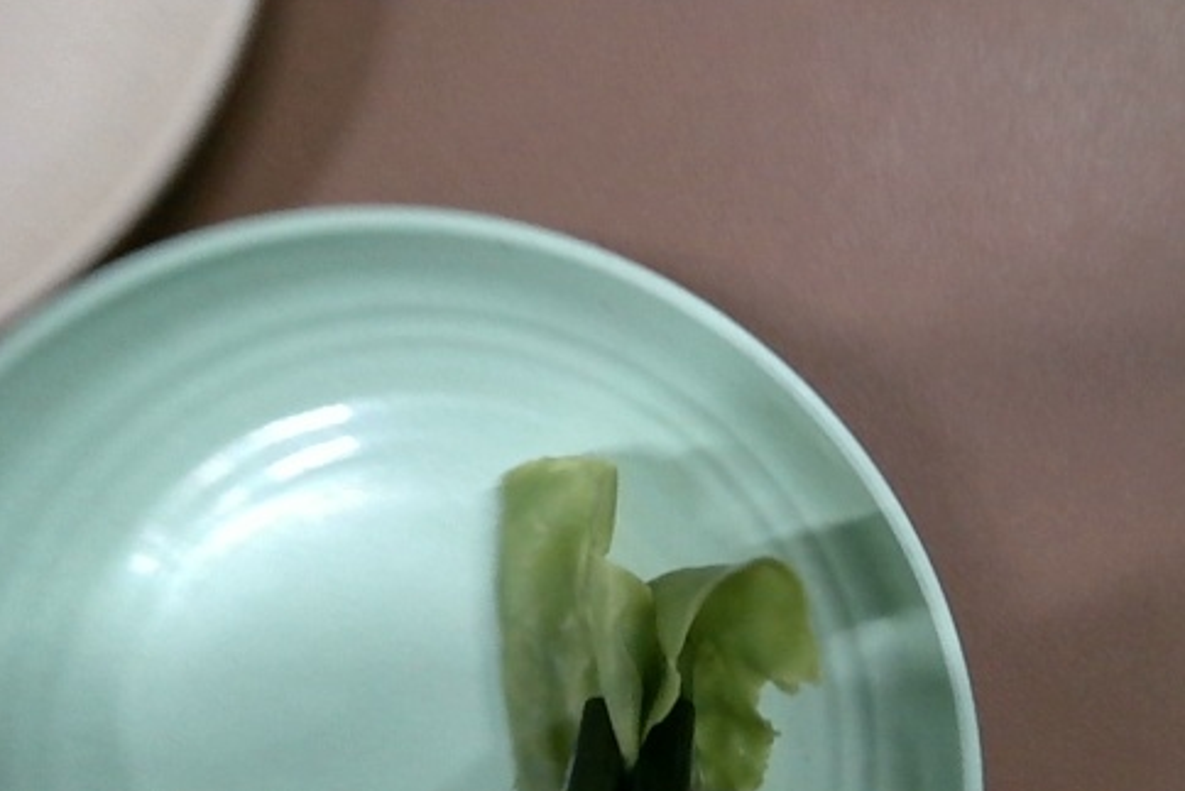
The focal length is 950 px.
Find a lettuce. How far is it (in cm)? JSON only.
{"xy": [721, 630], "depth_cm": 15.5}
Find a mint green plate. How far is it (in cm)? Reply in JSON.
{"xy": [209, 652], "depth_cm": 17.5}
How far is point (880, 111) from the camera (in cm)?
18.4
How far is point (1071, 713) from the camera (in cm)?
18.6
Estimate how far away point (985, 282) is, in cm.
18.5
